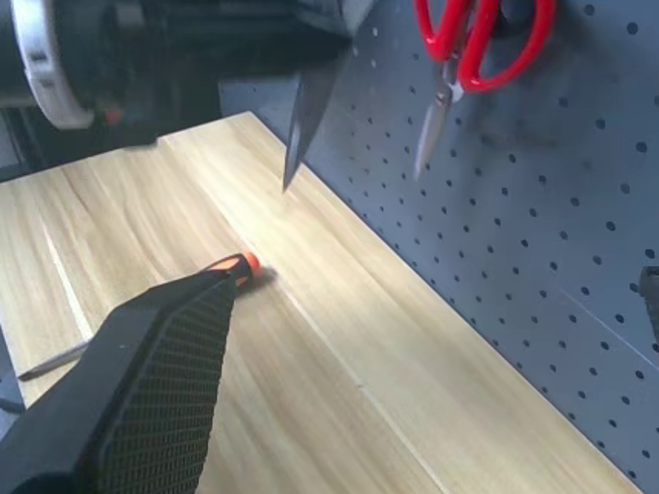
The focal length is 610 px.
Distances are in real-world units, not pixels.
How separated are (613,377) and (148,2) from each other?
30.0cm

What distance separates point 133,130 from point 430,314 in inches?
10.37

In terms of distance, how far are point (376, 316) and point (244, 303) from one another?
97 millimetres

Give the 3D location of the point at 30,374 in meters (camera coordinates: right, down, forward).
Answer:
(-0.197, 0.084, 0.417)

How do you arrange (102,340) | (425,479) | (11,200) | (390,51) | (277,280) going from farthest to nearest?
(11,200) → (277,280) → (390,51) → (425,479) → (102,340)

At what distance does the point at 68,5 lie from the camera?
8.41 inches

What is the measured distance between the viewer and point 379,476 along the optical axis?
0.35 metres

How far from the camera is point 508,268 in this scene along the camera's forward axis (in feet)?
1.24

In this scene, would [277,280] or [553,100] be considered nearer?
[553,100]

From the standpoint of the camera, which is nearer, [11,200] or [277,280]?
[277,280]

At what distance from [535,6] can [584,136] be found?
6.7 cm

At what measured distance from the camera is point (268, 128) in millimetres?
640

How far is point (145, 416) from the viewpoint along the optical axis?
0.229ft

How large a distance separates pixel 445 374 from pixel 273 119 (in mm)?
337

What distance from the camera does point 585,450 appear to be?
36.3 centimetres

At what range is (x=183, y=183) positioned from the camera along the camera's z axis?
573 millimetres

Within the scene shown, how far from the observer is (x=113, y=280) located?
47.9 centimetres

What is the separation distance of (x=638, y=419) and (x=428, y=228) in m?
0.18

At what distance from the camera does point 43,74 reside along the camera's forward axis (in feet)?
0.71

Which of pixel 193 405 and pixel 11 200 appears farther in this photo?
pixel 11 200

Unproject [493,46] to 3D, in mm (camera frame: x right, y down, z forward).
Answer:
(87, -107, 314)

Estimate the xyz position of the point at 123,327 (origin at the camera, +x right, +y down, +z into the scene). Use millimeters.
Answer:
(-25, 10, 78)

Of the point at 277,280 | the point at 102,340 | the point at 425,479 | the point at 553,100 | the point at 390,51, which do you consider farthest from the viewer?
the point at 277,280
